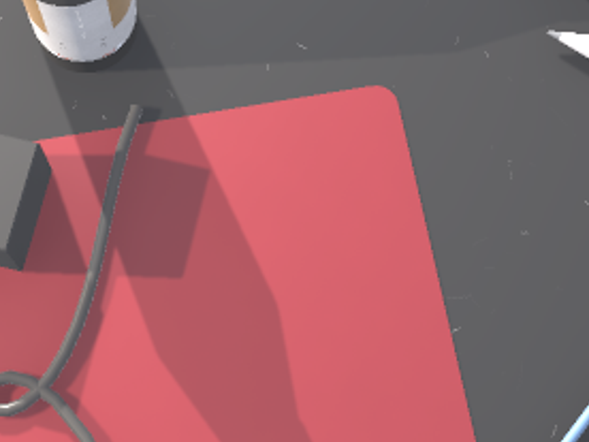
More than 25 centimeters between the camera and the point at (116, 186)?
Yes.

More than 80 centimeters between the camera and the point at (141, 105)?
No.

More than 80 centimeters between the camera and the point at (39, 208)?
No.

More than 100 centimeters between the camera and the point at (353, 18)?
No.

